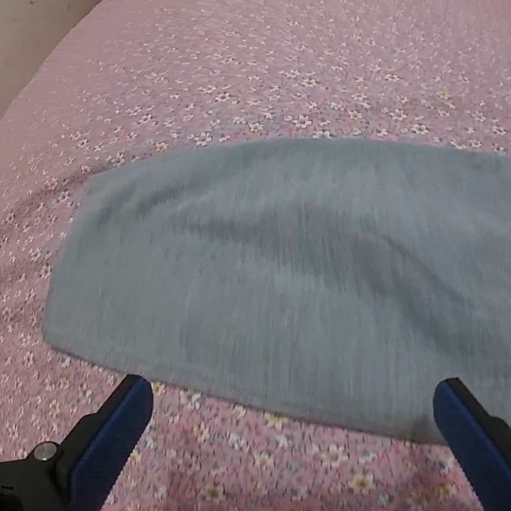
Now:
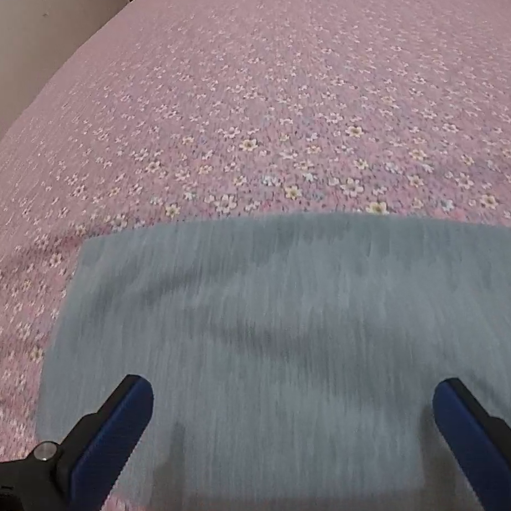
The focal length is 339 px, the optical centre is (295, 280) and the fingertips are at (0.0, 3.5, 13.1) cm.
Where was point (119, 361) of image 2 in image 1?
[117, 259]
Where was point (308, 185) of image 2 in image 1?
[267, 121]
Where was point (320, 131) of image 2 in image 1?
[281, 84]
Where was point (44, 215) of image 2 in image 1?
[51, 165]
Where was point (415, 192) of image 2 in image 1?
[354, 123]
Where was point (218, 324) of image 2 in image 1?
[195, 223]
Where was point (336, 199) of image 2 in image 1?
[289, 130]
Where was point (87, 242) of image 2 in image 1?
[92, 178]
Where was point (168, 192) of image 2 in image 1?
[158, 135]
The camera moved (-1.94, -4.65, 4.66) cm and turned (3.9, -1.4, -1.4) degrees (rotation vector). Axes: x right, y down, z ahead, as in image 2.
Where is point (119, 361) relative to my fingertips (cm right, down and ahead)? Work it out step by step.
In image 1: (117, 259)
Lens distortion: too large to triangulate
Estimated depth: about 15.9 cm
Right of the camera: about -9.3 cm
Down from the camera: about 4.3 cm
Offset = (right, down, depth) - fingertips = (-9.3, 4.3, 15.9) - (0.0, 3.5, 13.1) = (-9.3, 0.8, 2.8) cm
If I closed now, would that point be between the fingertips? no
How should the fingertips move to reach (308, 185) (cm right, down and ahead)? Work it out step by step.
In image 1: (267, 121)
Lens distortion: too large to triangulate
Estimated depth: about 20.0 cm
Right of the camera = (x - centre x) * depth / focal length = (308 - 295) * 20.0 / 339 = 0.8 cm
Down from the camera = (y - centre y) * depth / focal length = (185 - 280) * 20.0 / 339 = -5.6 cm
Offset = (right, down, depth) - fingertips = (0.8, -5.6, 20.0) - (0.0, 3.5, 13.1) = (0.8, -9.1, 6.9) cm
If I closed now, would that point be between the fingertips? no
